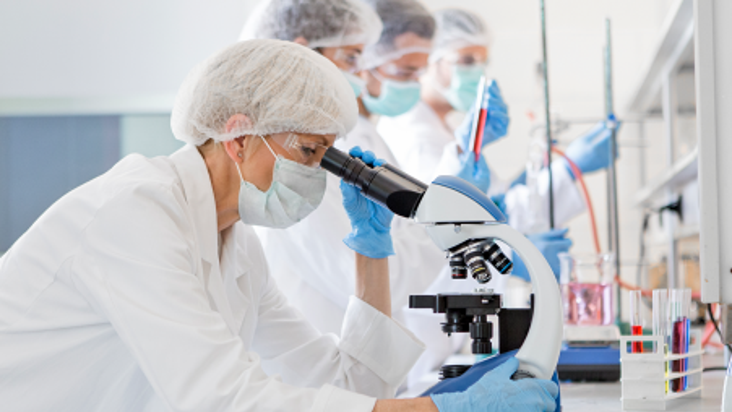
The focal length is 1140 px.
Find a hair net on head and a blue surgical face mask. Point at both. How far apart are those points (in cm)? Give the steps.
Hair net on head: at (263, 93), depth ≈ 157.7 cm
Blue surgical face mask: at (283, 195), depth ≈ 163.2 cm
Gap in the image plane ≈ 14.2 cm
Depth gap = 163.2 - 157.7 = 5.5 cm
Straight-line distance = √(gap in the image plane² + depth gap²) = √(14.2² + 5.5²) = 15.2 cm
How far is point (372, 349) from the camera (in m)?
1.769
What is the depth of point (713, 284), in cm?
145.8
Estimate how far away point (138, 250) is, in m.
1.402
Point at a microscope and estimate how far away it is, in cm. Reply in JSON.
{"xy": [471, 255], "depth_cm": 139.0}
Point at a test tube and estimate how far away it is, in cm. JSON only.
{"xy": [663, 323], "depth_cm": 158.0}
